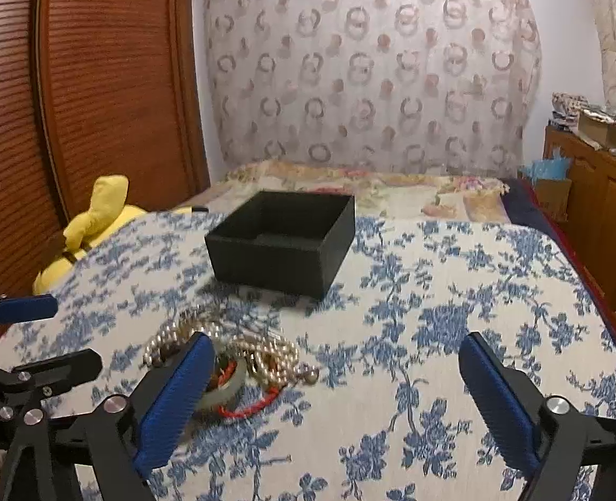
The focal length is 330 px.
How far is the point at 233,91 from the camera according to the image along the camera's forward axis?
217.1 centimetres

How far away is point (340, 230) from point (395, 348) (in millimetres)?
139

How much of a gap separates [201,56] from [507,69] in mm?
2150

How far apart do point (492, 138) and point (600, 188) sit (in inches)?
34.84

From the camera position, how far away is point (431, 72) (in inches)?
69.71

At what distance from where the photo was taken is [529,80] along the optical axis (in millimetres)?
1557

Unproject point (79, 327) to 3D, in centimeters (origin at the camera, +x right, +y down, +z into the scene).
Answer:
(-26.4, 8.8, 30.3)

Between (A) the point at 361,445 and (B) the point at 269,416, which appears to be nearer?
(A) the point at 361,445

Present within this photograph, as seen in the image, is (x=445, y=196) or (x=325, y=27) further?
(x=325, y=27)

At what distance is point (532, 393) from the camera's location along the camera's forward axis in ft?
0.220

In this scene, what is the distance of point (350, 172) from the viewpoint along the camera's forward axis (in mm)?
1551

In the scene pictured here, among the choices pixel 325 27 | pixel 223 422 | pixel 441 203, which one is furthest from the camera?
pixel 325 27

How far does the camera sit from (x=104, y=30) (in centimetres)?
79.2

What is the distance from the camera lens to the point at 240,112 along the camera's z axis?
7.356 ft

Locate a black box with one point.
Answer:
[280, 241]

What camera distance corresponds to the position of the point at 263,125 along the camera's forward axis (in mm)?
2254

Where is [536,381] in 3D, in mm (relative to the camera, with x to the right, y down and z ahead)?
(172, 102, 191)

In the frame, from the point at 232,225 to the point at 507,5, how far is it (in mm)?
2261
